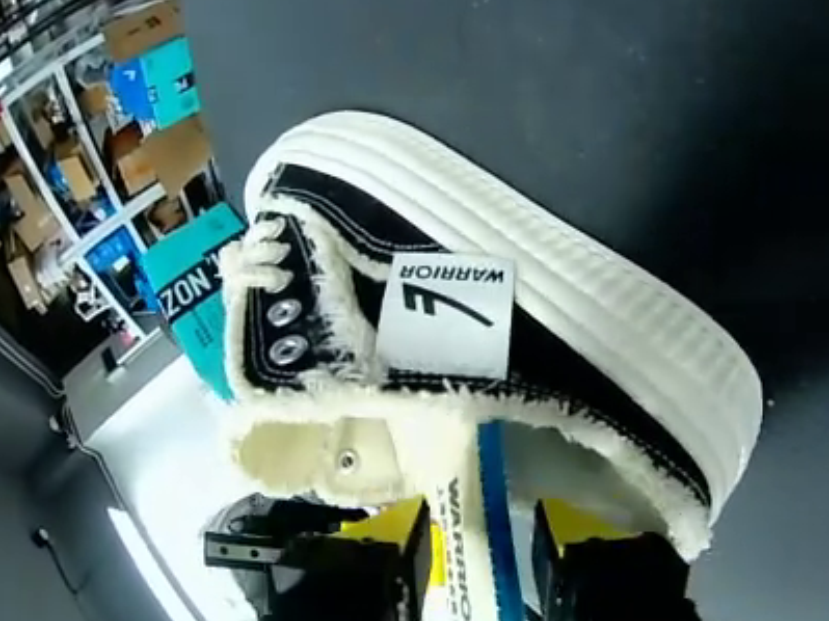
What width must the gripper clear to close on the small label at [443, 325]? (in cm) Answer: Best guess: 3.5 cm.
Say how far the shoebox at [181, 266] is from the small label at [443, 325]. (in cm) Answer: The distance is about 47.7 cm.
